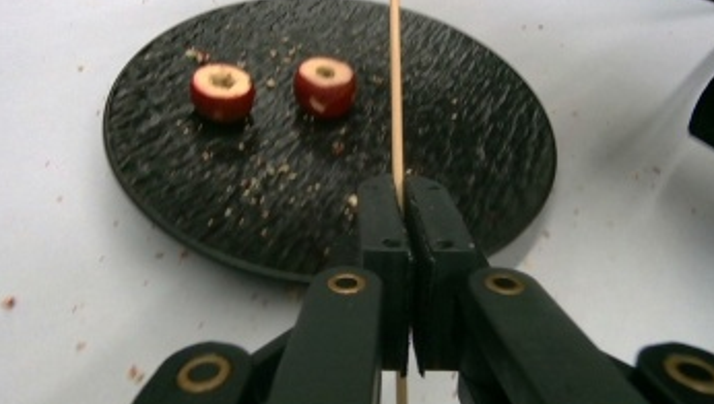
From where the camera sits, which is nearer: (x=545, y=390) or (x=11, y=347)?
(x=545, y=390)

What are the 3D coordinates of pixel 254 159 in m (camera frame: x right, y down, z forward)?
(-0.046, -0.019, 0.199)

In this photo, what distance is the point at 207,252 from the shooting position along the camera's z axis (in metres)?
0.149

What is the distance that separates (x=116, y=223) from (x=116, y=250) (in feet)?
0.044

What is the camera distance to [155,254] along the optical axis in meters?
0.174

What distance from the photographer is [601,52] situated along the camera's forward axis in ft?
1.057

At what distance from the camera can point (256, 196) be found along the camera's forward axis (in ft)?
0.596

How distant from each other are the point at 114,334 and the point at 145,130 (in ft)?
0.281

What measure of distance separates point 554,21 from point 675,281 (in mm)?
232

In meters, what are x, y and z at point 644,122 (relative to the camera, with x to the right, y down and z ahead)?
(0.174, -0.048, 0.270)

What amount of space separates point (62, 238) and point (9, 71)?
0.420ft

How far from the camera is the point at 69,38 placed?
261mm

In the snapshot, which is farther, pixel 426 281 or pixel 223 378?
pixel 426 281

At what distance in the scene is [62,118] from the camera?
0.216m

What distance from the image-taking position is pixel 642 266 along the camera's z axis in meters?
0.197

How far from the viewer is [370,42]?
0.270 m

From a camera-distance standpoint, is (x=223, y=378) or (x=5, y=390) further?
(x=5, y=390)
